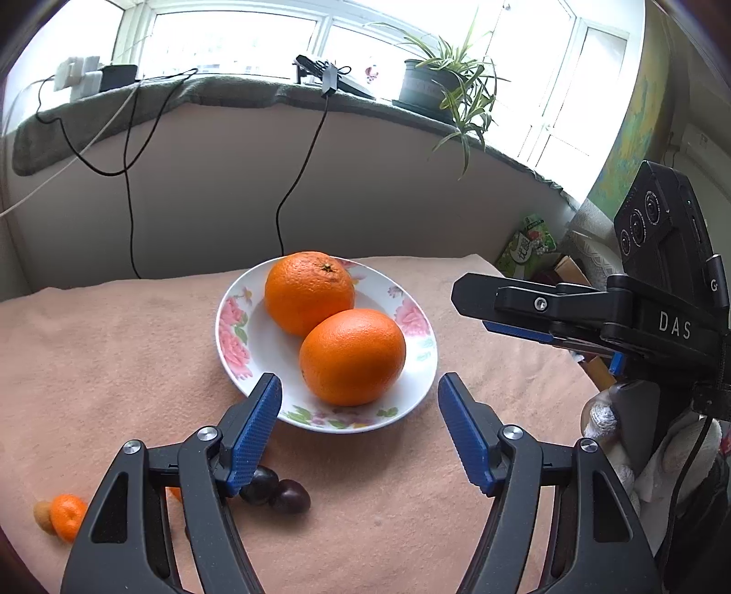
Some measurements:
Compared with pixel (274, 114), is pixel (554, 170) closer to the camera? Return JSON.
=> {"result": false}
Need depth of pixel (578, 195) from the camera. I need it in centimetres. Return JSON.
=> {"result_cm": 75}
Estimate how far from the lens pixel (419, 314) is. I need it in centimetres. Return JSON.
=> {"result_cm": 25}
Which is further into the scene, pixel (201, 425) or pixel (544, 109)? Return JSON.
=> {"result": "pixel (544, 109)"}
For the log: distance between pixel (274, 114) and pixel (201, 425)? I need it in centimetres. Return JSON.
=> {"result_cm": 35}
